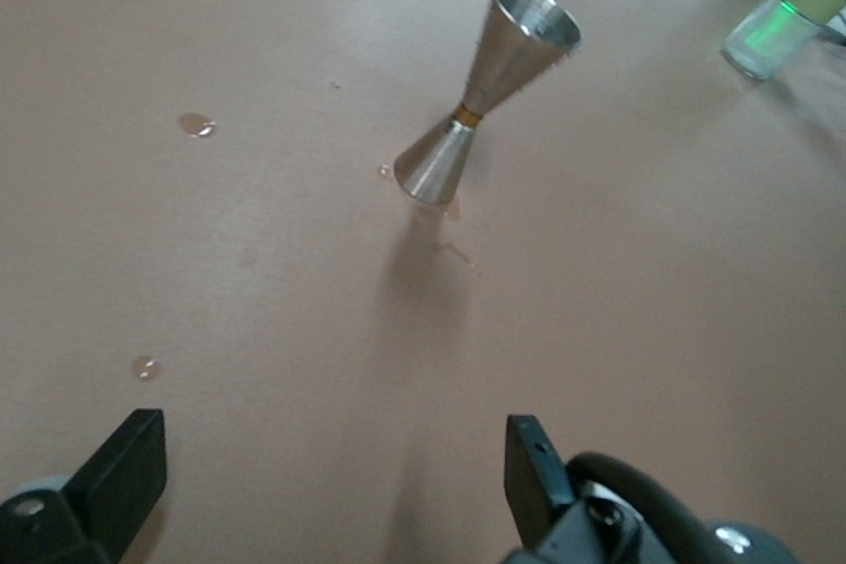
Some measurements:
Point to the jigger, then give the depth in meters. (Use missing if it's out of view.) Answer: (488, 89), 0.280m
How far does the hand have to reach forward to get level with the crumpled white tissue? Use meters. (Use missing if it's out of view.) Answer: missing
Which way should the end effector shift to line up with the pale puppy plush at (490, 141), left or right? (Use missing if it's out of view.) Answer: missing
